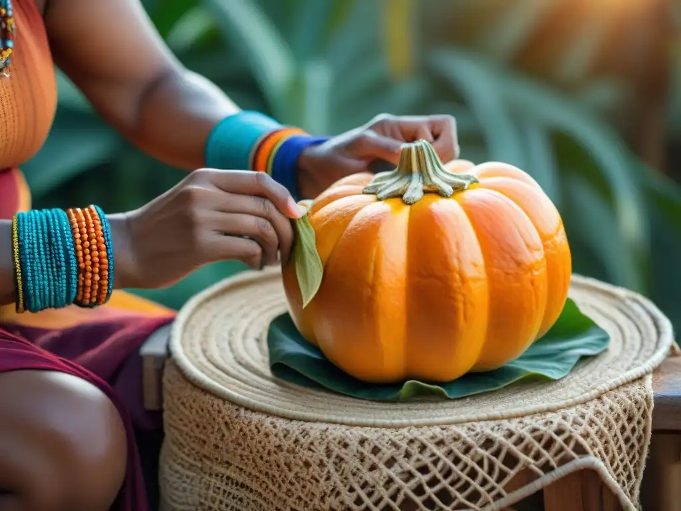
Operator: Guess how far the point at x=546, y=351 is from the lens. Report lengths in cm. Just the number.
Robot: 109.4
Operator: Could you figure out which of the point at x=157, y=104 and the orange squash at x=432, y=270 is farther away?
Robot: point at x=157, y=104
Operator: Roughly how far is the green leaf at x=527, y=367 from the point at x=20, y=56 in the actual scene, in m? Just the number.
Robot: 0.485
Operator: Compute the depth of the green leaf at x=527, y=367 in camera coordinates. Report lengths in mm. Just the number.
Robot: 1053
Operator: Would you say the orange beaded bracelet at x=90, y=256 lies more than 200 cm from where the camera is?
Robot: No
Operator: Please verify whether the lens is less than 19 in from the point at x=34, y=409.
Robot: No
